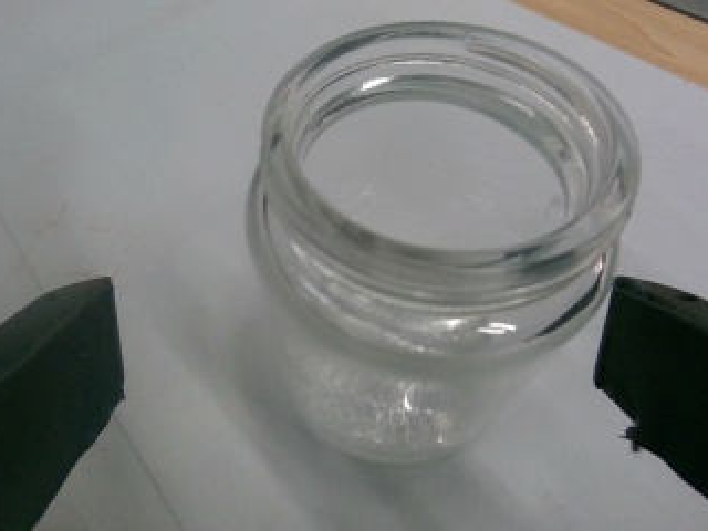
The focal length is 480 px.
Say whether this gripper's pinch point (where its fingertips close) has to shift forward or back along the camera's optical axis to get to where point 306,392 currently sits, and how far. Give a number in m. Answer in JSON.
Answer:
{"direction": "forward", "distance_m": 0.045}

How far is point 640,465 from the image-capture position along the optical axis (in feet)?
0.495

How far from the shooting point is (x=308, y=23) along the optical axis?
0.925 ft

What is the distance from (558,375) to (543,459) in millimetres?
29

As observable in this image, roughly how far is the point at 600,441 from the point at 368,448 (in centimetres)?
7.2

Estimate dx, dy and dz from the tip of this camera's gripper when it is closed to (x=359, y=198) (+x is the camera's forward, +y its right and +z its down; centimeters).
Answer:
(9.6, 0.3, -3.6)

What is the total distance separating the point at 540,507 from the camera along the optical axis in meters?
0.143

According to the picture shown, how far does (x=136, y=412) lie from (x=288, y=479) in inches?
2.16

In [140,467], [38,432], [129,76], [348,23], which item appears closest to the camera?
[38,432]

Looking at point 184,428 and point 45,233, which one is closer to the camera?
point 184,428

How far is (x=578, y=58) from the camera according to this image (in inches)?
10.44

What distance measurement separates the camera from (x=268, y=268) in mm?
179

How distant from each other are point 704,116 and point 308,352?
22.1cm

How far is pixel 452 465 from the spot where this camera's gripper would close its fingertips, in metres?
0.072

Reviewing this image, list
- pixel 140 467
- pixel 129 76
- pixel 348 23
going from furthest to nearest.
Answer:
pixel 348 23 → pixel 129 76 → pixel 140 467

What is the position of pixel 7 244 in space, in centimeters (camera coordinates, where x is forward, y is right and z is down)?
(18.8, -14.4, -0.9)

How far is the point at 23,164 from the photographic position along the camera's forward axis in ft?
0.696

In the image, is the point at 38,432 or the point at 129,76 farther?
the point at 129,76

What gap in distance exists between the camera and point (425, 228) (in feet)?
0.662

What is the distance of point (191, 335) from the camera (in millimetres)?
169

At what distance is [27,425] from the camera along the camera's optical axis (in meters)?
0.058

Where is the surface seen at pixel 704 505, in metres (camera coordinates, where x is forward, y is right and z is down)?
(0.145, 0.099, 0.068)

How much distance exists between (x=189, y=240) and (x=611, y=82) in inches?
8.80

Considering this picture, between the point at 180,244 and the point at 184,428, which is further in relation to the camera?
the point at 180,244

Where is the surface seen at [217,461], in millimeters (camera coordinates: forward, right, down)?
(145, -42, 61)

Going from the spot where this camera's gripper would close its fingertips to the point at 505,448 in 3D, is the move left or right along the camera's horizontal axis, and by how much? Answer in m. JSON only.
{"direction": "right", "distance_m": 0.047}

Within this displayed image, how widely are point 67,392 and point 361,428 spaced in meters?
0.102
